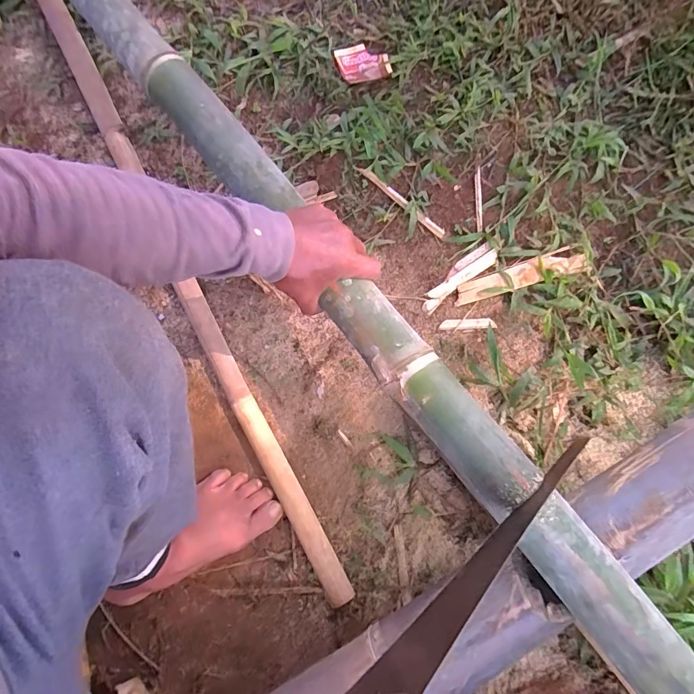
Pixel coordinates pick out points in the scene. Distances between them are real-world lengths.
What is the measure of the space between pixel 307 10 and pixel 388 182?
0.378 metres

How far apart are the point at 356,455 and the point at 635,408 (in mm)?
425

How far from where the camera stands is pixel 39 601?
11.41 inches

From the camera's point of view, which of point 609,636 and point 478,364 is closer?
point 609,636

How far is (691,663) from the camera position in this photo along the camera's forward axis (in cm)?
37.2

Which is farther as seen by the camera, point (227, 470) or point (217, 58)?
point (217, 58)

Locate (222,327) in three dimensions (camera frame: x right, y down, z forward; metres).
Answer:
(-0.185, -0.029, 0.621)

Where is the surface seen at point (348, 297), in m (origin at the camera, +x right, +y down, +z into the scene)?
(0.001, -0.054, 0.452)

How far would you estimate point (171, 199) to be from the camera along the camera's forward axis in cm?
33.7

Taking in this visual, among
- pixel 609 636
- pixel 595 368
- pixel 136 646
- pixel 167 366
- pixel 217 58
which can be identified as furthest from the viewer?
pixel 217 58

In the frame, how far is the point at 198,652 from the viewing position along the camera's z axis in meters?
0.521

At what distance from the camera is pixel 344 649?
0.459 meters

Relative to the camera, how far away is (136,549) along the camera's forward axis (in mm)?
392

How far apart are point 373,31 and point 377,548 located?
33.73 inches

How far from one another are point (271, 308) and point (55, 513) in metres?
0.407

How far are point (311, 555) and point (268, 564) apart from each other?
6.7cm

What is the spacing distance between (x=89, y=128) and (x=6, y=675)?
745 millimetres

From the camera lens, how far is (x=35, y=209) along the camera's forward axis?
266 mm

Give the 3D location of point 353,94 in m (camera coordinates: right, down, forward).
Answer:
(0.010, -0.426, 0.705)

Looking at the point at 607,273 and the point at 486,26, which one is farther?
the point at 486,26

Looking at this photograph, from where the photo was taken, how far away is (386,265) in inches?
25.85

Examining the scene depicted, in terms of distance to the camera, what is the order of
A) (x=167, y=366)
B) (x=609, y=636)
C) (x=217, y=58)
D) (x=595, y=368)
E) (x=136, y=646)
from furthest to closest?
(x=217, y=58), (x=595, y=368), (x=136, y=646), (x=609, y=636), (x=167, y=366)

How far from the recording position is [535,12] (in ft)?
2.501
